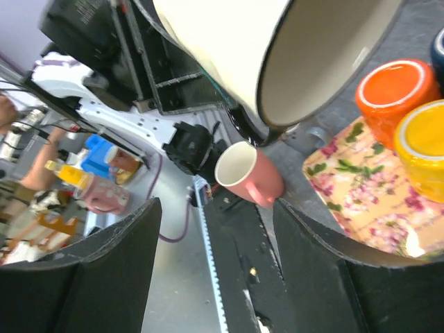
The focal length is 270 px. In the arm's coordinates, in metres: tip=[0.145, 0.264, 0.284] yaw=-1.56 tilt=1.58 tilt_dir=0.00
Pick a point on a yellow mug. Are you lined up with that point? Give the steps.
Yellow mug: pixel (423, 146)
Spot straight below the gripper: (367, 304)
Error right in the picture ≈ 0.120 m
Error up in the picture ≈ 0.107 m
Picture right, in the arm's axes = (cos(yaw), sin(yaw)) = (cos(-1.56), sin(-1.56)) = (0.011, -1.000)
Picture up, in the arm's axes = (-sin(yaw), cos(yaw)) = (1.000, 0.011)
Move = error right · picture right + error up · picture up = 0.120 · (0.011, -1.000) + 0.107 · (1.000, 0.011) = (0.108, -0.119) m
Target = tip + move = (0.145, 0.264) + (0.108, -0.119) = (0.253, 0.145) m
Length of the move = √(0.108² + (-0.119)²) = 0.161 m
Lined up (within 0.02 m)? 0.161 ≥ 0.02, so no
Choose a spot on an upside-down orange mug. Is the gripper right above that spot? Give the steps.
Upside-down orange mug: pixel (392, 90)
Spot straight below the gripper: (367, 304)
Error right in the picture ≈ 0.127 m
Error up in the picture ≈ 0.195 m
Picture right, in the arm's axes = (cos(yaw), sin(yaw)) = (cos(-1.56), sin(-1.56)) = (0.011, -1.000)
Picture up, in the arm's axes = (-sin(yaw), cos(yaw)) = (1.000, 0.011)
Move = error right · picture right + error up · picture up = 0.127 · (0.011, -1.000) + 0.195 · (1.000, 0.011) = (0.196, -0.125) m
Target = tip + move = (0.145, 0.264) + (0.196, -0.125) = (0.341, 0.139) m
Length of the move = √(0.196² + (-0.125)²) = 0.232 m
Lined up (within 0.02 m)? 0.232 ≥ 0.02, so no
